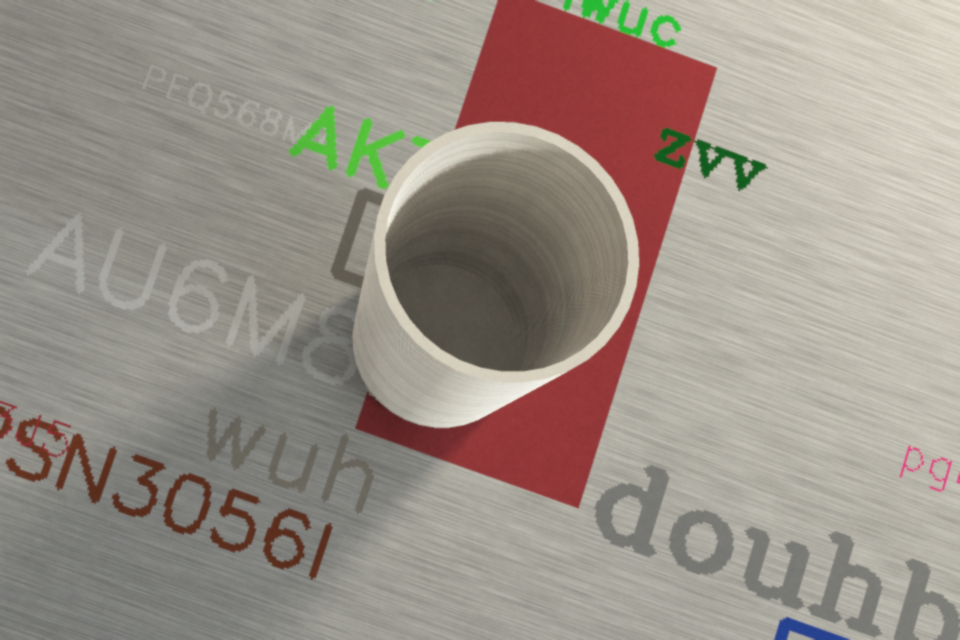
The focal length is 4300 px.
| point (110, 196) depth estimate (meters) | 1.26 |
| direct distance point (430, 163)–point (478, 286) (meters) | 0.10 |
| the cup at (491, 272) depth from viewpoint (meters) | 1.26 |
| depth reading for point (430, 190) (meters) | 1.20 |
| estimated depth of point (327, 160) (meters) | 1.27 |
